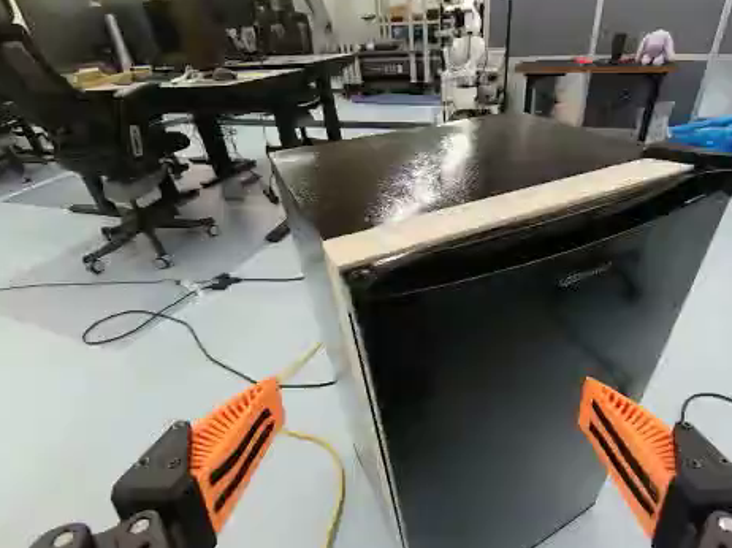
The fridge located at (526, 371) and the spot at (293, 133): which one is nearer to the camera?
The fridge located at (526, 371)
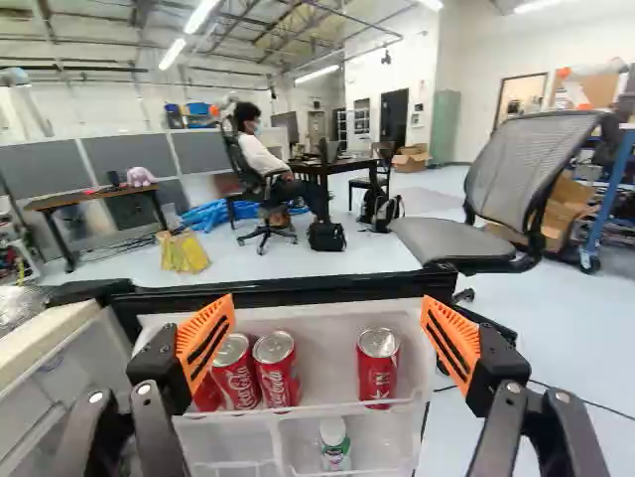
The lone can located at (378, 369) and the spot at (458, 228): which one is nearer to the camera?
The lone can located at (378, 369)
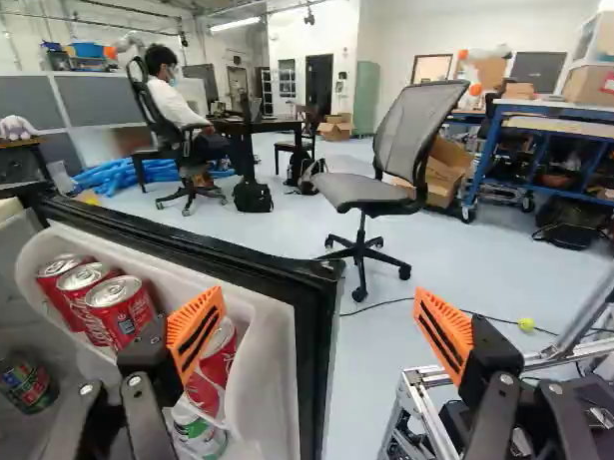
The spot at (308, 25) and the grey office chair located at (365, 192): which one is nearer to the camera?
The grey office chair located at (365, 192)
